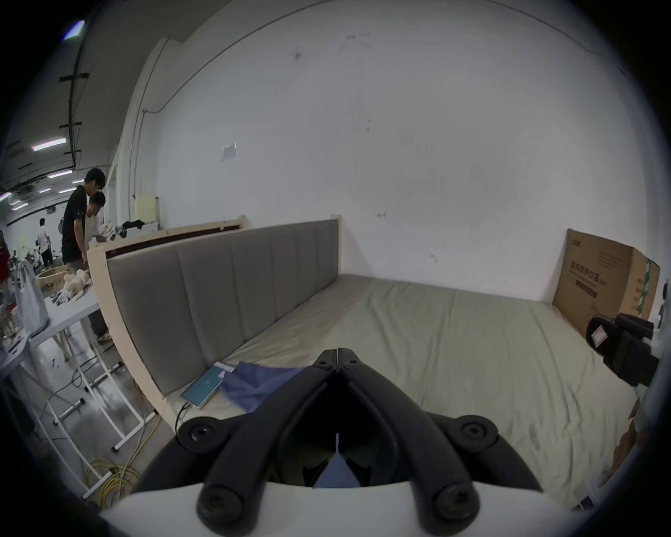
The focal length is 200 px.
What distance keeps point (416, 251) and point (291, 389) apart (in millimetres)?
1147

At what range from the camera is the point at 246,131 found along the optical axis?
131.9 centimetres

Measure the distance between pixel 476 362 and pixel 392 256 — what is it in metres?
0.788

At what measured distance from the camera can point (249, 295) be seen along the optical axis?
579mm

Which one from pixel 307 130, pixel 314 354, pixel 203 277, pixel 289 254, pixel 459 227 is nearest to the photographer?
pixel 203 277

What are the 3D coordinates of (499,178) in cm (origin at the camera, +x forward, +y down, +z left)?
(78.0, -50.3, -90.9)

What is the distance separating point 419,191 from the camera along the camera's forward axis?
99.9 cm

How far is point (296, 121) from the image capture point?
1146 millimetres

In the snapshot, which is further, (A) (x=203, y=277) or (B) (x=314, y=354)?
(B) (x=314, y=354)

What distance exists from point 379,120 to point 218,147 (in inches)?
59.56

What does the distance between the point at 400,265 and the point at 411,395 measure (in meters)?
0.859

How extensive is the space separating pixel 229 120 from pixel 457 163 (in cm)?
192.4

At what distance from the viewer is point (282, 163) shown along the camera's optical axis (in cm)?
128.1

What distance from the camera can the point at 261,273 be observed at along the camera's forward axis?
62.3cm

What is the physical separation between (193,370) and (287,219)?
3.850 ft

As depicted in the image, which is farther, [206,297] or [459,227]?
[459,227]

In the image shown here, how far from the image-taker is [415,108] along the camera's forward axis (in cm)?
84.9

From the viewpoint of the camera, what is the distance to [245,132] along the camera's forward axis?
1.324 meters

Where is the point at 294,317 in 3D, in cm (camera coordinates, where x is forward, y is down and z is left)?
(74.4, 18.8, 16.1)

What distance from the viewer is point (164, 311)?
32.4 centimetres

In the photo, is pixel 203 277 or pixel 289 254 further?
pixel 289 254

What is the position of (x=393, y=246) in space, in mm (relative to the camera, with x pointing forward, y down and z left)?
(1146, -136, -341)

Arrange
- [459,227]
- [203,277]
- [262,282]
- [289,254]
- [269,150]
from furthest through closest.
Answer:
[269,150] > [459,227] > [289,254] > [262,282] > [203,277]
